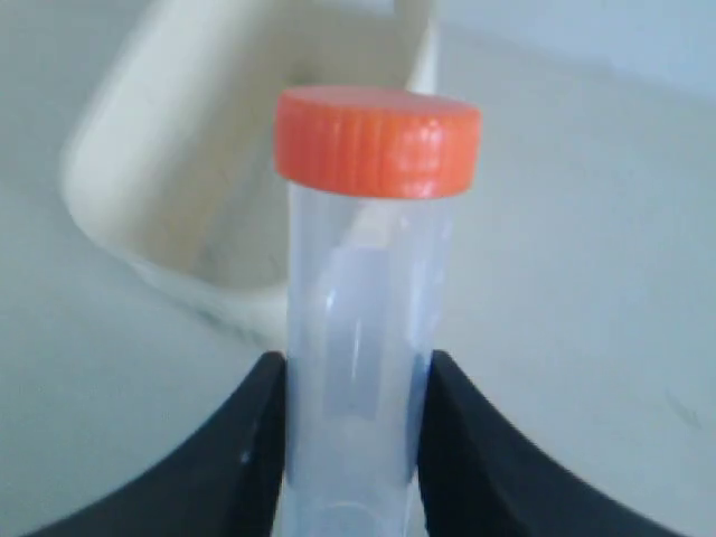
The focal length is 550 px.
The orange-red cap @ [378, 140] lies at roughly 8 centimetres from the camera.
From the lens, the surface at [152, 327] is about 41 centimetres away.
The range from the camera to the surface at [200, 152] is 44 centimetres.
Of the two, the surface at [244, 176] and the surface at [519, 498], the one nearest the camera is the surface at [519, 498].
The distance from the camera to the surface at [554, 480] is 7 centimetres.
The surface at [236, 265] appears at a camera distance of 42 centimetres.
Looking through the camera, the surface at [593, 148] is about 43 centimetres away.
